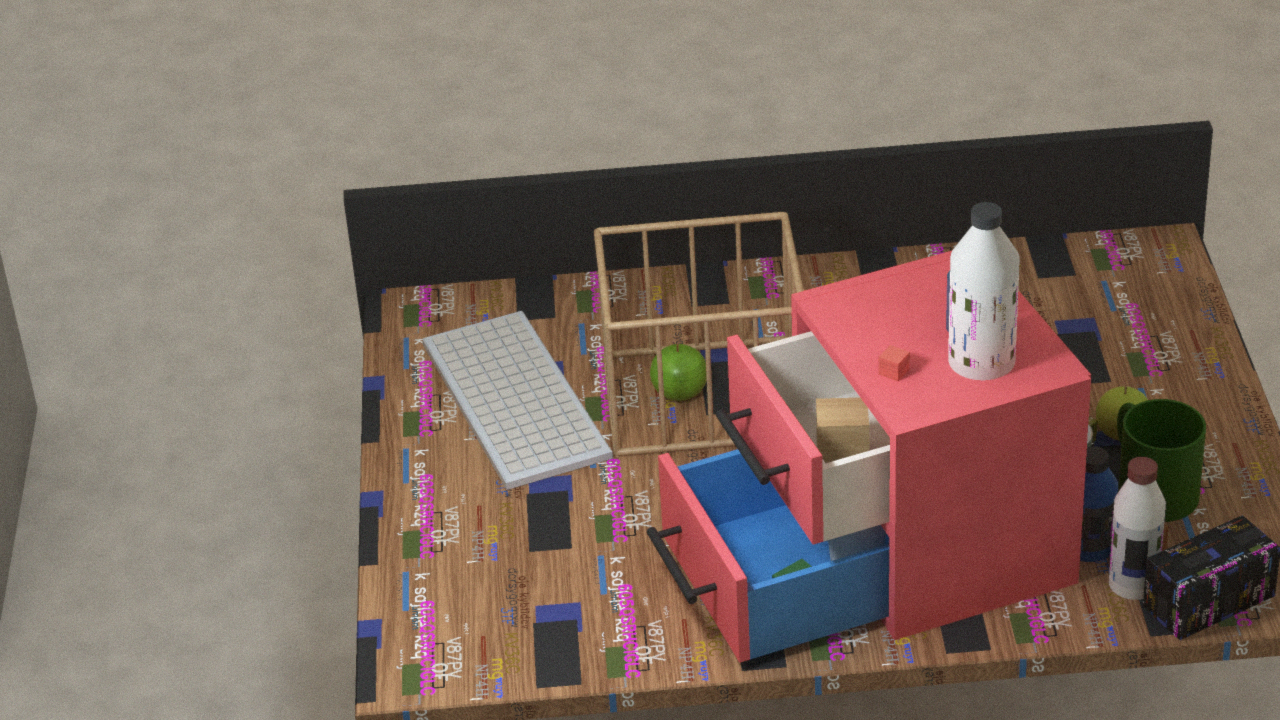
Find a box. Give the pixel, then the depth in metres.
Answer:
(1211,577), 2.830 metres

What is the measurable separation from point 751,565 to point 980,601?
0.251 metres

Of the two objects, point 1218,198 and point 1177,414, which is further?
point 1218,198

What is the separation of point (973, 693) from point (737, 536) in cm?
80.2

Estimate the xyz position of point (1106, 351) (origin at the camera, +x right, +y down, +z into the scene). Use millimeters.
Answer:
(555, -10, 3254)

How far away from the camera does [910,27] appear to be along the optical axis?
199.14 inches

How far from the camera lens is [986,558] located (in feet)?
9.386

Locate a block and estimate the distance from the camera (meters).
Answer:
[841,427], 2.829 meters

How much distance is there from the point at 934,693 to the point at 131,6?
238.7 centimetres

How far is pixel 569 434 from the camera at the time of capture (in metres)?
3.159

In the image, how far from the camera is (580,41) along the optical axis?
508.0 centimetres

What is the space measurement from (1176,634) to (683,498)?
535mm

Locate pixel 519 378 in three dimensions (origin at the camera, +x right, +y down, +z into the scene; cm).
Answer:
(-14.3, 2.2, 324.4)

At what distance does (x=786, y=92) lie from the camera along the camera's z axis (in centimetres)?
490.2

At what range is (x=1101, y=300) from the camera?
10.940 feet

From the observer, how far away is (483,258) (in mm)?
3414

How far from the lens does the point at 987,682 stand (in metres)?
3.693

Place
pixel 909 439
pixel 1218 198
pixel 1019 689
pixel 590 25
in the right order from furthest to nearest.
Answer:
pixel 590 25
pixel 1218 198
pixel 1019 689
pixel 909 439

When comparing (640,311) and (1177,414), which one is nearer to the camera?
(1177,414)
